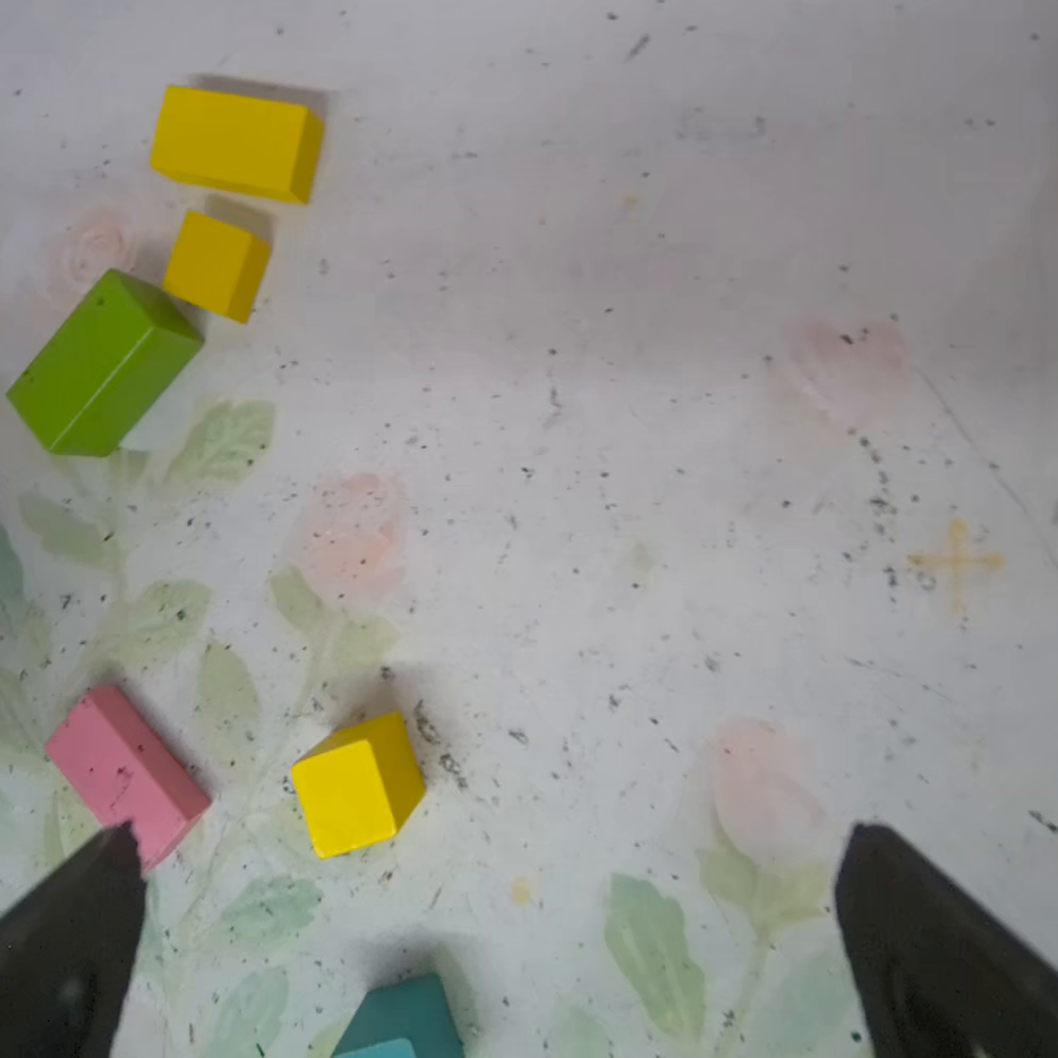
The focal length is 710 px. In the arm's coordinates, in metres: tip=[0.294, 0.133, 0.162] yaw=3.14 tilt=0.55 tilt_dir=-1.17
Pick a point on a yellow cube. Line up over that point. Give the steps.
Yellow cube: at (215, 265)
Spot straight below the gripper: (593, 634)
Offset right in the picture ≈ -0.134 m
Offset up in the picture ≈ 0.124 m
Picture right, in the arm's axes = (cos(yaw), sin(yaw)) = (cos(3.14), sin(3.14)) = (-1.000, 0.002)
Picture up, in the arm's axes = (-sin(yaw), cos(yaw)) = (-0.002, -1.000)
Move = offset right * picture right + offset up * picture up = -0.134 * (-1.000, 0.002) + 0.124 * (-0.002, -1.000) = (0.134, -0.124) m
Target = tip + move = (0.294, 0.133) + (0.134, -0.124) = (0.428, 0.009) m
Length of the move = sqrt(0.134^2 + (-0.124)^2) = 0.183 m
Already lined up (within 0.02 m)? 0.183 >= 0.02, so no
